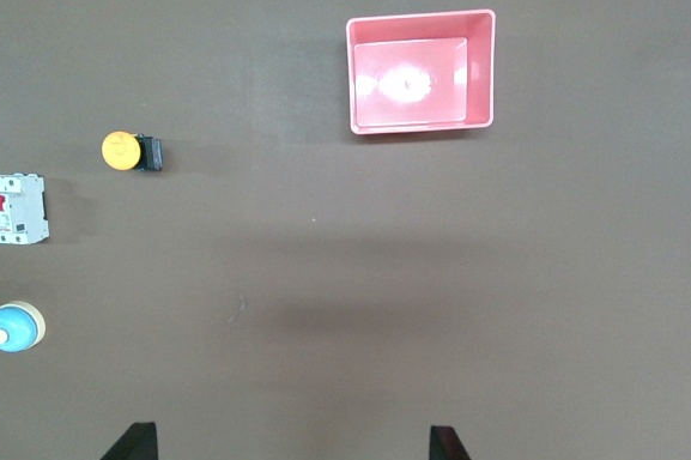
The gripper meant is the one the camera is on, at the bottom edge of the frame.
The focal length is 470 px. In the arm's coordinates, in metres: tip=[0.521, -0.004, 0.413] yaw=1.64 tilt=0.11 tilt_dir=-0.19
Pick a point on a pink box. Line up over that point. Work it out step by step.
Pink box: pixel (482, 70)
Where the gripper would land: (326, 242)
Offset right in the image: about 0.166 m
Offset up in the image: about 0.190 m
Image right, in the arm's axes = (cos(yaw), sin(yaw)) = (cos(1.64), sin(1.64)) = (-0.069, 0.998)
Image up, in the arm's axes = (-sin(yaw), cos(yaw)) = (-0.998, -0.069)
Move = offset right * image right + offset up * image up = 0.166 * (-0.069, 0.998) + 0.190 * (-0.998, -0.069) = (-0.201, 0.153) m
New position = tip + move = (0.521, -0.004) + (-0.201, 0.153) = (0.320, 0.149) m
Distance to move = sqrt((-0.201)^2 + 0.153^2) = 0.253 m
Lined up before moving (within 0.02 m)? 0.253 >= 0.02, so no
